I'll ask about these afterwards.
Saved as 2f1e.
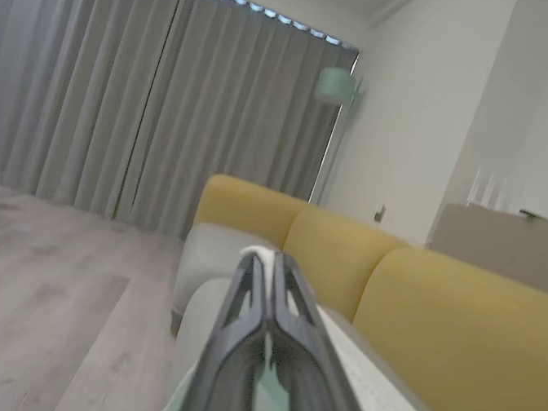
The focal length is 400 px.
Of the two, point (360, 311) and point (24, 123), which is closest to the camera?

point (360, 311)

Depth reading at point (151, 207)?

10.9 ft

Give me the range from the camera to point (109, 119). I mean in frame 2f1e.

10.5 ft

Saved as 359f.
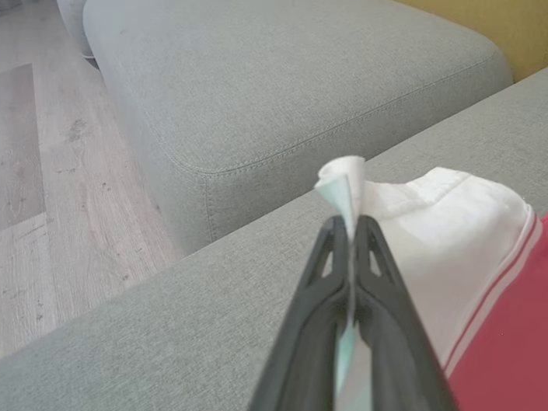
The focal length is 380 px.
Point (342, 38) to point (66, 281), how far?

2.3 ft

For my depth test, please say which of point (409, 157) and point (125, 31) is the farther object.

point (125, 31)

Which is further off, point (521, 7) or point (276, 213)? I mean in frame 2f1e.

point (276, 213)

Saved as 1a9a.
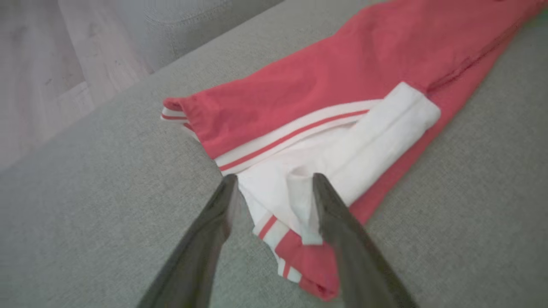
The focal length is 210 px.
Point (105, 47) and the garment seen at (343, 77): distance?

3.8 ft

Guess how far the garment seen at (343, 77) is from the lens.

0.5 ft

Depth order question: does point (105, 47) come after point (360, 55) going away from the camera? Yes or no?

yes

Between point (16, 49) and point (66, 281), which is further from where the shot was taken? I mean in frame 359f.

point (16, 49)

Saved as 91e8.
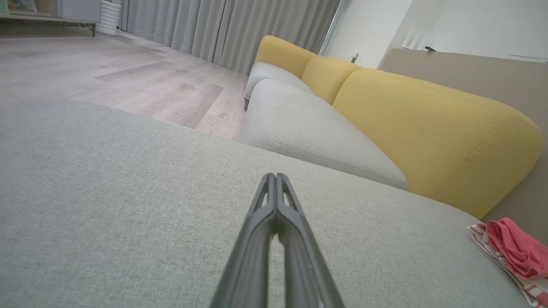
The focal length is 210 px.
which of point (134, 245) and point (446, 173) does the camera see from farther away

point (446, 173)

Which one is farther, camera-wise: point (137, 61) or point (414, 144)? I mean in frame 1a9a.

point (137, 61)

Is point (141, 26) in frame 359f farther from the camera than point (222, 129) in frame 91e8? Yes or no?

no

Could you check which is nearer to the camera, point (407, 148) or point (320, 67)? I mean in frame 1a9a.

point (407, 148)

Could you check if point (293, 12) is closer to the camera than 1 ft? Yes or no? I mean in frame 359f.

no

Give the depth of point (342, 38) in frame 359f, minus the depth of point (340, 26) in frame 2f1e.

-9.5 ft

